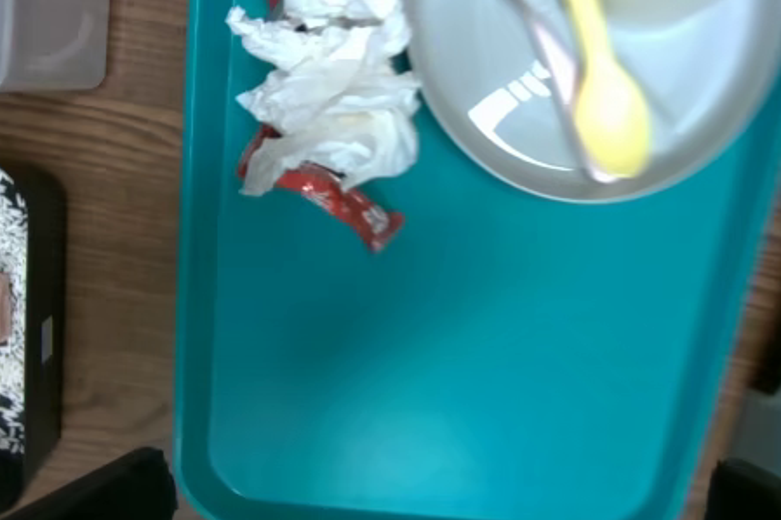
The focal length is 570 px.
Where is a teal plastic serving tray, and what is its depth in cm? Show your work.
Location: (449, 390)
Edges: (181, 246), (753, 264)
Apparent size = √((753 − 181)² + (264 − 246)²) = 572 px
Physical size ≈ 30.4 cm
Distance = focal length × physical size ÷ apparent size = 570 × 30.4 ÷ 572 = 30.3 cm
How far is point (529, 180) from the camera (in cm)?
29.0
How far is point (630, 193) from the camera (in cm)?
28.9
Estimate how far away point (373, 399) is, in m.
0.33
